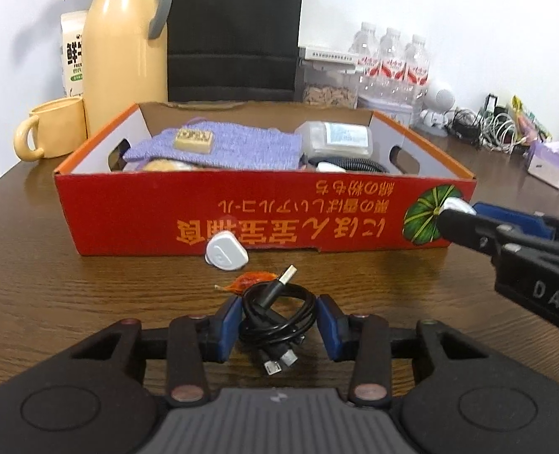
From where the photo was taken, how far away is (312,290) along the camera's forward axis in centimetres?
20.9

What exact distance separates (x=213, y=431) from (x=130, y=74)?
45.4cm

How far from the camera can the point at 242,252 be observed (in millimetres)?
209

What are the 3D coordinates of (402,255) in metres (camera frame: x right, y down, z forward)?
(0.104, 0.024, 0.249)

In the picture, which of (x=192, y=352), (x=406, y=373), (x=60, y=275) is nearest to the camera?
(x=192, y=352)

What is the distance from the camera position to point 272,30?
47.7 centimetres

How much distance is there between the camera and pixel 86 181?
6.94 inches

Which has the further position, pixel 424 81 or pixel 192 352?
pixel 424 81

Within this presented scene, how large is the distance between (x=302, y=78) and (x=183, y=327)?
1.897ft

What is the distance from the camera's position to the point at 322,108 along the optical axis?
0.396m

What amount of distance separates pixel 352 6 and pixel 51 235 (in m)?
0.693

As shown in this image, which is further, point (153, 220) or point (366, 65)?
point (366, 65)

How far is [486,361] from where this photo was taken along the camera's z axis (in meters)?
0.062

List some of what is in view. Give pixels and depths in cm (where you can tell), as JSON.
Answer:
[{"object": "white plug", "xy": [226, 254], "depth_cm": 21.0}, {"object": "wooden table", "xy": [31, 280], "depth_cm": 18.2}, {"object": "coiled black cable", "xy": [276, 314]}, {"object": "red cardboard box", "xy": [156, 218], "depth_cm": 20.1}]

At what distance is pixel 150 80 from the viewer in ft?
1.295

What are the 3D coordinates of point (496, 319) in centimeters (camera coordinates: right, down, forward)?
(16.7, 7.1, 19.1)

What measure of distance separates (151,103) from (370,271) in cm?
33.0

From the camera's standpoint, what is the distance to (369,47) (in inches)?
22.94
